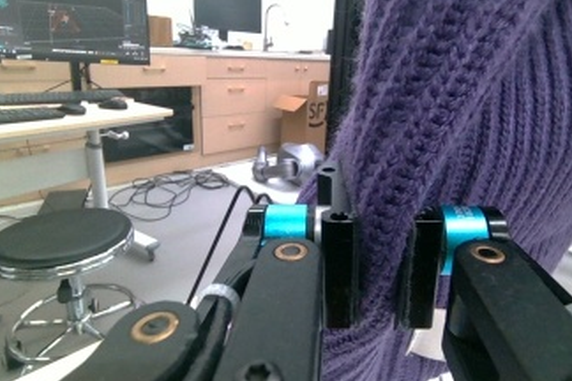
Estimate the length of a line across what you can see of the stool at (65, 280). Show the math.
Actual size ~ 38.0 cm
Opposite edges: (53, 212), (76, 335)
Size in pixels = sqrt((76 - 53)**2 + (335 - 212)**2) = 125 px
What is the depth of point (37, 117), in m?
1.208
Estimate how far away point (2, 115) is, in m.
1.162
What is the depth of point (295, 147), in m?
2.567
